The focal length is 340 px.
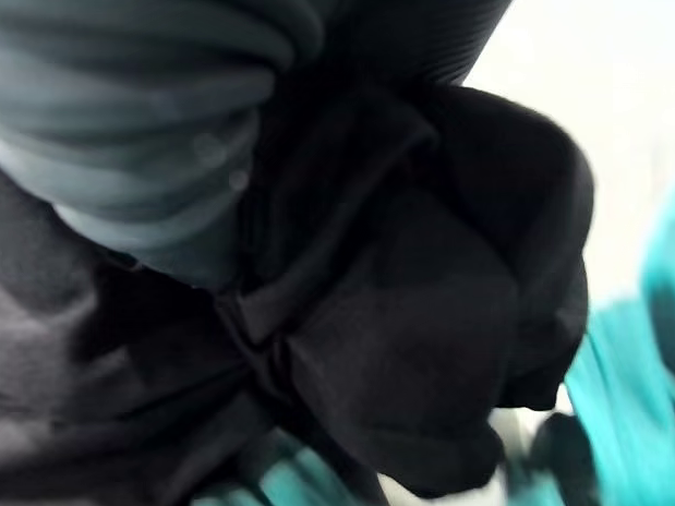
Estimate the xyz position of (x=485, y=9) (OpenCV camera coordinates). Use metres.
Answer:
(0.029, -0.048, 0.073)

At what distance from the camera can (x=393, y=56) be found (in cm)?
7.3

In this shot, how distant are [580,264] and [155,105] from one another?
94 mm

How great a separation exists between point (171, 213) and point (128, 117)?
0.066ft

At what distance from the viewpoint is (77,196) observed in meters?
0.053

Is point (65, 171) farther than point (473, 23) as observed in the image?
No

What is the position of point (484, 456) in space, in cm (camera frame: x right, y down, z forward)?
(3.6, 4.9, 8.3)

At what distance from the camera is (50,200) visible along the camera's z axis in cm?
5.7

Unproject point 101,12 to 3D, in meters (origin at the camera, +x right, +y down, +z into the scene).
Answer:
(-0.023, -0.023, 0.033)

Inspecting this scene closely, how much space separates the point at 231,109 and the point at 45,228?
0.178 ft

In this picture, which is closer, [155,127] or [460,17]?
[155,127]

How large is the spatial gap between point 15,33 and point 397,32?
60 mm

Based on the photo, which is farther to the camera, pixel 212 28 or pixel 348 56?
pixel 348 56

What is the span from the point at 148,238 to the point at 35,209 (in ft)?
0.106

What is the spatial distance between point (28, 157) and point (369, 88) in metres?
0.062

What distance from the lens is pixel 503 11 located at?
75 millimetres

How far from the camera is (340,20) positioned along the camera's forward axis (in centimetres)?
6.7

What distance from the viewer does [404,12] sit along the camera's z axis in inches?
2.71

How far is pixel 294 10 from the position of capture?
0.163ft

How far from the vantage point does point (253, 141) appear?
6.1 cm

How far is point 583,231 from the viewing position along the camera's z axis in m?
0.083
